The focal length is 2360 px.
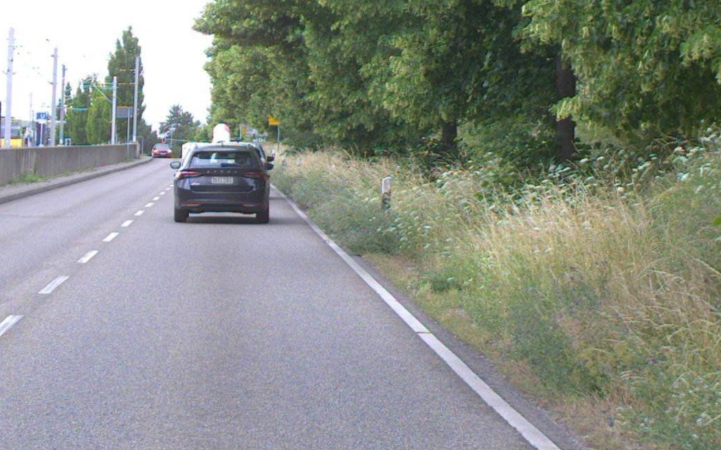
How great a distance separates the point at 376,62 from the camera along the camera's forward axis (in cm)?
4379

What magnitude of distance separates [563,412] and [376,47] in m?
29.0

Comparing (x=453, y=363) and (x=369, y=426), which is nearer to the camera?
(x=369, y=426)

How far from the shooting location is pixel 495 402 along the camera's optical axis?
14.0 m

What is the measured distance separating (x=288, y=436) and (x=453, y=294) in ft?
37.0

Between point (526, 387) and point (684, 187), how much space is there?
1102 centimetres

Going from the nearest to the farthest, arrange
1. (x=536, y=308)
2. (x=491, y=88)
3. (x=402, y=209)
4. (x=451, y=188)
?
(x=536, y=308) < (x=491, y=88) < (x=402, y=209) < (x=451, y=188)

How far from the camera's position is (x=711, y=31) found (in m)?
15.6

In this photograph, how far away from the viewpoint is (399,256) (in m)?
30.1

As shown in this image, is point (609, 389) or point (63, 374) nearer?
point (609, 389)

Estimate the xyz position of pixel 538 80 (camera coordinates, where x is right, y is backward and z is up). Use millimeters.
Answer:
(2240, -29752, 1810)

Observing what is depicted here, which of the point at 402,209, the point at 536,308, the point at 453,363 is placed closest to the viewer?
the point at 453,363

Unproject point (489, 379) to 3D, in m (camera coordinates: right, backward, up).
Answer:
(0.84, -15.41, -1.00)

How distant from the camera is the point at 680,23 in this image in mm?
15436

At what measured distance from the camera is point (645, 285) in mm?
16905

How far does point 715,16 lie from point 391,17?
26104mm

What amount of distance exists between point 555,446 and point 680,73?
4.57 meters

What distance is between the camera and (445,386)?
15.1 metres

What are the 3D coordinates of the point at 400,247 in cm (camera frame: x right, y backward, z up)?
(53, -3111, -29)

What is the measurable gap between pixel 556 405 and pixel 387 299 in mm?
9251

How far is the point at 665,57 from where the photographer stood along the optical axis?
52.3 feet

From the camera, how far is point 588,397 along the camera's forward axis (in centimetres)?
1381

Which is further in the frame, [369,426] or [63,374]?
[63,374]
